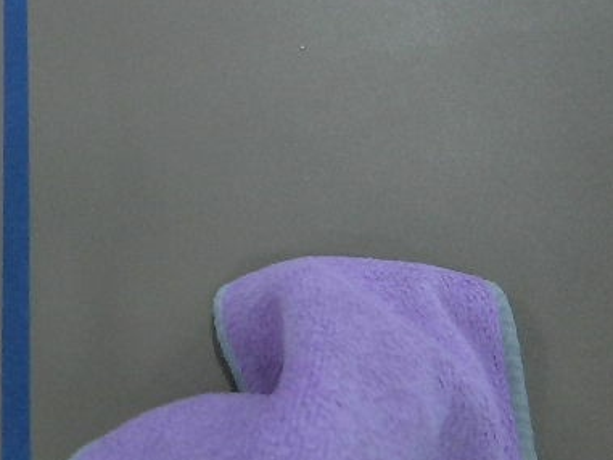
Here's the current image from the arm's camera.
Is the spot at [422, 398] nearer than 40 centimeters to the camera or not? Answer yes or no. yes
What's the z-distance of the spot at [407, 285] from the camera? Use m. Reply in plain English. From the viewpoint of this photo, the spot at [407, 285] is 0.238 meters away.
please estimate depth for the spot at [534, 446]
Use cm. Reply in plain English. From the viewpoint of this photo, the spot at [534, 446] is 25.0 centimeters away.
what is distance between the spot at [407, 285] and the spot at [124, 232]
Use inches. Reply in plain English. The estimated distance from the spot at [124, 232] to the spot at [407, 285] is 4.2 inches.
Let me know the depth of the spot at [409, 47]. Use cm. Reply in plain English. The distance from the camera to the spot at [409, 47] is 29.3 centimeters.
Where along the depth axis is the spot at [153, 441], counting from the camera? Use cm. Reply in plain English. In this image, the depth of the spot at [153, 441] is roughly 21.1 centimeters.
